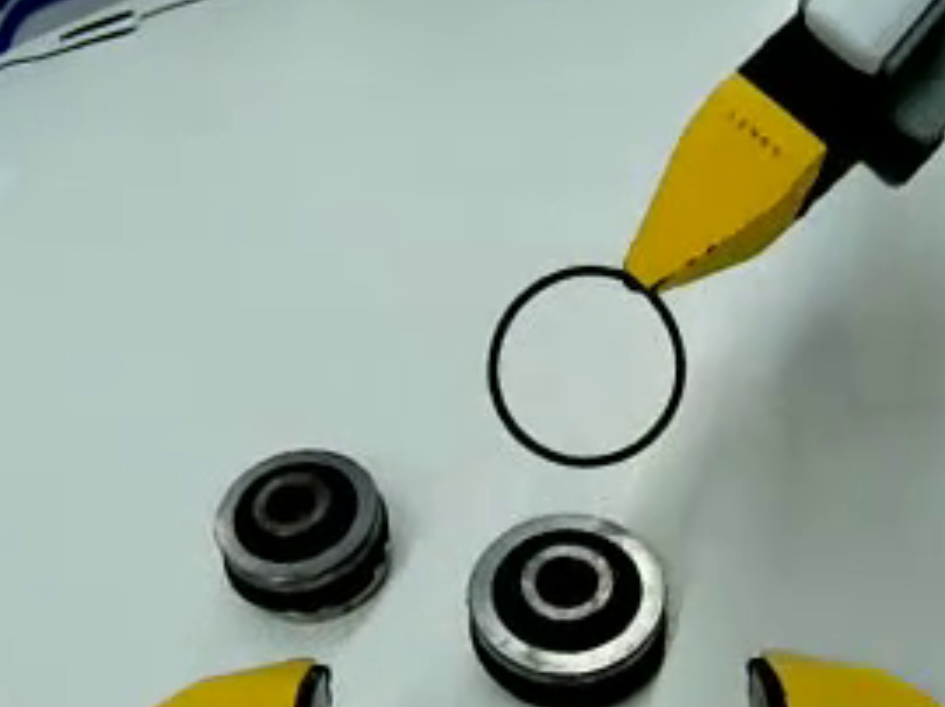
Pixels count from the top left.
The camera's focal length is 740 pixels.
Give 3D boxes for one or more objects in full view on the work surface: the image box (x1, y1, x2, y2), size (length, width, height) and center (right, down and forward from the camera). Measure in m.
- metal bearing: [214, 452, 388, 616]; [0.041, 0.037, 0.022]; [-0.041, 0.048, 0.175] m

